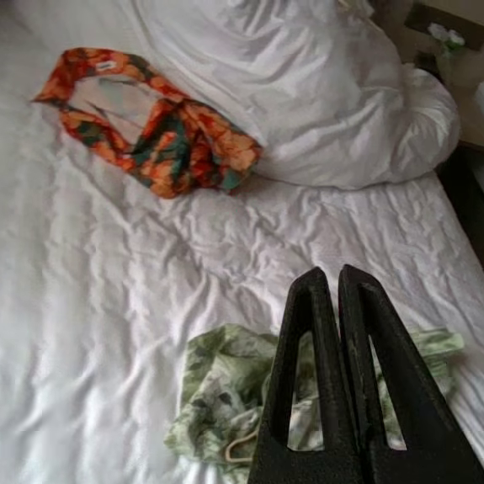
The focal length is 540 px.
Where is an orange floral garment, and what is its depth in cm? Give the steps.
Position in the image: (188, 152)
Edges: (57, 62), (233, 187)
Size in the image = √((233 - 57)² + (187 - 62)²) = 216 px
True size ≈ 44.3 cm
Depth = focal length × true size / size in the image = 540 × 44.3 / 216 = 110.8 cm
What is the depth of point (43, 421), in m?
0.691
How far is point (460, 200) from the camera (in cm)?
229.4
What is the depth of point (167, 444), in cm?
71.7
